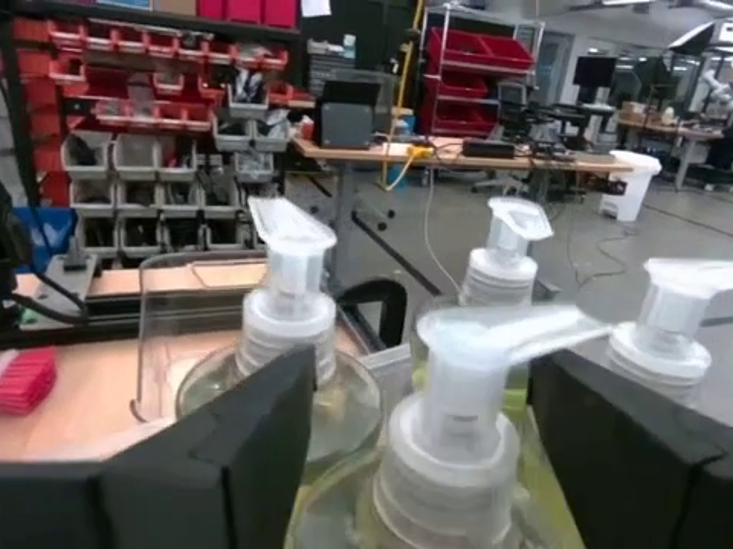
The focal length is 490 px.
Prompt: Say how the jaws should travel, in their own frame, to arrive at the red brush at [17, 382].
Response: 301 millimeters to the left, 166 millimeters down and 247 millimeters forward

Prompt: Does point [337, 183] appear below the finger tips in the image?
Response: No

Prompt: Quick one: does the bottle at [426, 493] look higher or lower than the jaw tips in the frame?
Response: Lower

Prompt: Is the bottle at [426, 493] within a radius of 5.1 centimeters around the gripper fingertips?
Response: Yes

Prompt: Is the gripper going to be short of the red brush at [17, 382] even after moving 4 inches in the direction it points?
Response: Yes

